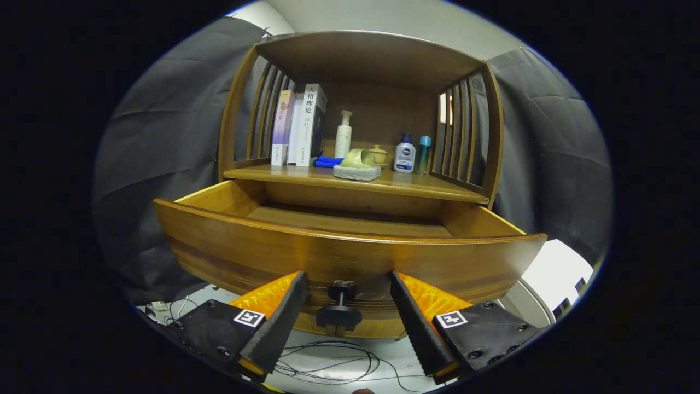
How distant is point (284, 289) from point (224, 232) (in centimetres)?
8.2

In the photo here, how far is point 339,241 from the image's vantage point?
128 mm

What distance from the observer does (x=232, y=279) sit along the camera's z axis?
5.69 inches

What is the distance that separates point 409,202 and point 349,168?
235 mm

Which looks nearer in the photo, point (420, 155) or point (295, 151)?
point (295, 151)

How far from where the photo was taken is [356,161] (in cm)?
29.5

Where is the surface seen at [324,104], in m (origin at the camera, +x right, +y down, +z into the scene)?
(-0.093, -0.359, 0.478)

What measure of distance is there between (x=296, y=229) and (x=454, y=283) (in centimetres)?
15.9

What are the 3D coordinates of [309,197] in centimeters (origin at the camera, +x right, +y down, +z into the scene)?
(-11.5, -2.1, 45.8)

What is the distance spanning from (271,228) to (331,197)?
33.1 cm

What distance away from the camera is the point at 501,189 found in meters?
0.80

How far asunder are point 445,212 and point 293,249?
0.41 metres

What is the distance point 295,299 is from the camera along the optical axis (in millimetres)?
104

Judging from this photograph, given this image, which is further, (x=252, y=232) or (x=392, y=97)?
(x=392, y=97)

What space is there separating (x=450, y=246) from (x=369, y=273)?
0.232 feet

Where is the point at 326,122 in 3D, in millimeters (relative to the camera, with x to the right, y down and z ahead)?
(-92, -320, 553)

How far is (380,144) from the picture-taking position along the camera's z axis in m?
0.58

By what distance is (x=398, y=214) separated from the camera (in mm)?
468

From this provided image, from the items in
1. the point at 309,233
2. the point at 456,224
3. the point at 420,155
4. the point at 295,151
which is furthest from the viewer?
the point at 420,155

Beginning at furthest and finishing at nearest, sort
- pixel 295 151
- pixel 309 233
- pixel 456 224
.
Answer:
1. pixel 295 151
2. pixel 456 224
3. pixel 309 233

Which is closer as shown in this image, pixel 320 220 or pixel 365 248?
pixel 365 248

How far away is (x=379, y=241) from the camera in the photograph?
0.419ft

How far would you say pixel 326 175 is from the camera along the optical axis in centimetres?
31.3
